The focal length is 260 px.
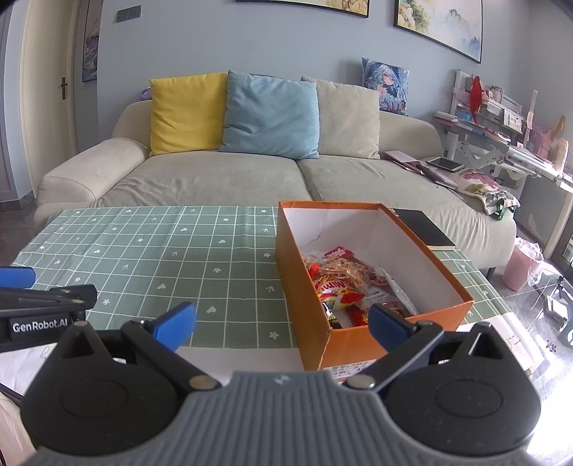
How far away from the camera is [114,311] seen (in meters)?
0.37

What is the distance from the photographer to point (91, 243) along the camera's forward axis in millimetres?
513

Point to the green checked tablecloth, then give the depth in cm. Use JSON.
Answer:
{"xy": [172, 258], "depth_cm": 50.1}

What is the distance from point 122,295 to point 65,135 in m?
2.92

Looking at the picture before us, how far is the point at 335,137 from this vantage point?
1.21 m

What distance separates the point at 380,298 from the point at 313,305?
0.16 metres

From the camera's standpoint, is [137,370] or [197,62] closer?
[137,370]

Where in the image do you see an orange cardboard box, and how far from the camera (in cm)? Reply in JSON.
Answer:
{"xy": [310, 283], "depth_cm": 30.0}

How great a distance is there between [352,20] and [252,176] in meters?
1.25

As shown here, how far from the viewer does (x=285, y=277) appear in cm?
43.7

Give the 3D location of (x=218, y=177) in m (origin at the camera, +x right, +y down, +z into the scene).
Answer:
(-0.217, -0.213, 0.876)

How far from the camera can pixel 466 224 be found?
0.89m

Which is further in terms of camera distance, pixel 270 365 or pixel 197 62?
pixel 197 62

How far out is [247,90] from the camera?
1078mm

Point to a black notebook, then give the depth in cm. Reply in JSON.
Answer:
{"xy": [424, 229], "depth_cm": 67.2}

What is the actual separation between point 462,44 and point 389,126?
3.326 feet

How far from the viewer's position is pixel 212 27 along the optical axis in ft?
3.72

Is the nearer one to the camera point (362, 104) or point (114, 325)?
point (114, 325)

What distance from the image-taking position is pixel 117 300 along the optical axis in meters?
0.39

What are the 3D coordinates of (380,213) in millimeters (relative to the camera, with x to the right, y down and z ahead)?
(199, -57, 523)
